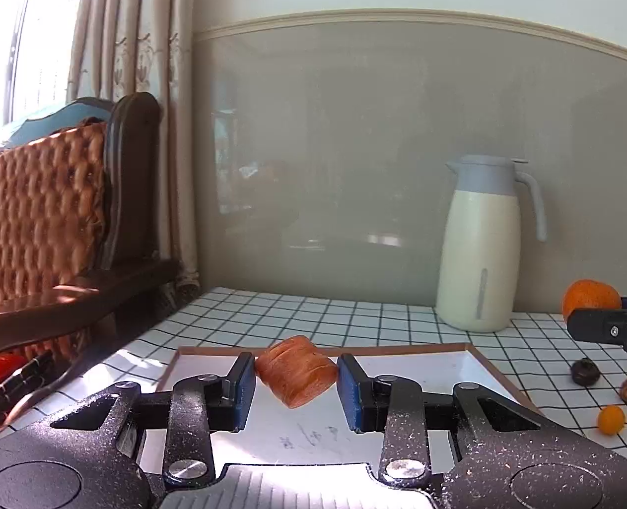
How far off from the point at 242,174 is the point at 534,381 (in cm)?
62.1

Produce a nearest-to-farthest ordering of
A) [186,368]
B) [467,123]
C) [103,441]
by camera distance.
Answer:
[103,441]
[186,368]
[467,123]

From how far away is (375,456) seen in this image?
0.279 metres

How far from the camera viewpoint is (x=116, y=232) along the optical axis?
590mm

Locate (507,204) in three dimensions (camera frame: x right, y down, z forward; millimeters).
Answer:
(291, -77, 503)

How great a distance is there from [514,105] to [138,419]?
72.6 centimetres

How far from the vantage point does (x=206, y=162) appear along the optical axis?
0.733 meters

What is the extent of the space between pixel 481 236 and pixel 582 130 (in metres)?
0.351

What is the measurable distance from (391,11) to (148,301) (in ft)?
2.382

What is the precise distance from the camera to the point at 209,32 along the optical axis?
675mm

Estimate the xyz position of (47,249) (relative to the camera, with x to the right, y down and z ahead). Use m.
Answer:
(-0.511, -0.017, 0.586)

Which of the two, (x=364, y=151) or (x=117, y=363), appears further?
(x=364, y=151)

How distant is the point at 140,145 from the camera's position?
629 millimetres

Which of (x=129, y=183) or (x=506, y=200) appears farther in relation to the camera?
(x=129, y=183)

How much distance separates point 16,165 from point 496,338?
3.409 feet

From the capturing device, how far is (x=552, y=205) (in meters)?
0.594

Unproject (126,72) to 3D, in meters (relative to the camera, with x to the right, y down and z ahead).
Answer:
(-0.389, -0.391, 0.646)

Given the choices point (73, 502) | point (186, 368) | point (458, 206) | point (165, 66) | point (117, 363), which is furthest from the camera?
point (165, 66)

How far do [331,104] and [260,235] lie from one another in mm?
292

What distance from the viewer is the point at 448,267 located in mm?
559

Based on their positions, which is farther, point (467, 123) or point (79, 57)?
point (79, 57)

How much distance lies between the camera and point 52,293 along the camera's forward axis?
1.442ft

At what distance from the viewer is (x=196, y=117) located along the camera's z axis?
2.360ft
